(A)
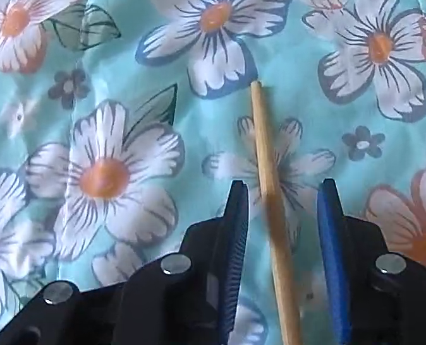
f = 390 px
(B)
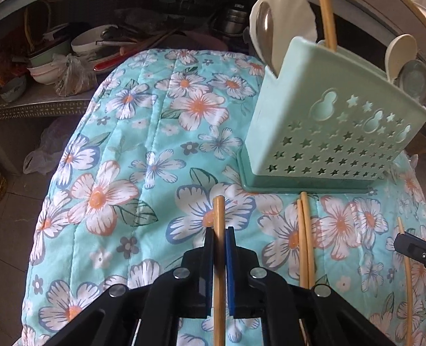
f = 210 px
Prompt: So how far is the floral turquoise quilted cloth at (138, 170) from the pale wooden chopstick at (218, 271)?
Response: 11.4 cm

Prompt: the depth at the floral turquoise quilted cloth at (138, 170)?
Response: 17.7 cm

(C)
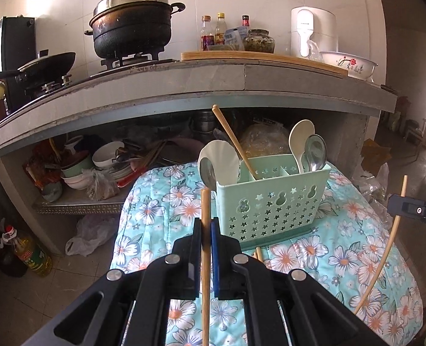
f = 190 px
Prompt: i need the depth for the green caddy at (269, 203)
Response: 26.2 cm

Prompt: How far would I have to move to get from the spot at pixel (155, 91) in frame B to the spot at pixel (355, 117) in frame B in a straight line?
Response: 22.8 cm

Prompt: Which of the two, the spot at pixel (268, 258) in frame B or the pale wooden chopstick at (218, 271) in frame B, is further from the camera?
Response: The spot at pixel (268, 258) in frame B

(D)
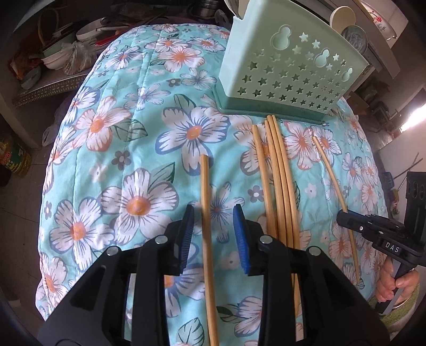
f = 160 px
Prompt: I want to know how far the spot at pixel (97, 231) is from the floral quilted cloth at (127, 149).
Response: 7.6 cm

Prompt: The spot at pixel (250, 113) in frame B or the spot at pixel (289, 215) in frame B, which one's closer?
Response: The spot at pixel (289, 215) in frame B

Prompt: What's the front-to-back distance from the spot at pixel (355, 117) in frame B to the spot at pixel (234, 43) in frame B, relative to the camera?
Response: 44.5 cm

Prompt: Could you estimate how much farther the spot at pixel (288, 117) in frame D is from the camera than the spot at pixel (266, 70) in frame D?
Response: 6.3 cm

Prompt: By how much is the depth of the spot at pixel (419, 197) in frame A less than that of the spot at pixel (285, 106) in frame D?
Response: 4.3 cm

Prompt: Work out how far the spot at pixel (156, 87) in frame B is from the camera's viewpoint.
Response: 25.1 cm

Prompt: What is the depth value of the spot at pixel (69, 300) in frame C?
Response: 51.5 cm

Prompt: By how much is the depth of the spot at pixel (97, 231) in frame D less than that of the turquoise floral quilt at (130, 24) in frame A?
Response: 6.2 cm

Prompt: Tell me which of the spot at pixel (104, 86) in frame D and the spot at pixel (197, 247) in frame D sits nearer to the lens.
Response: The spot at pixel (197, 247) in frame D

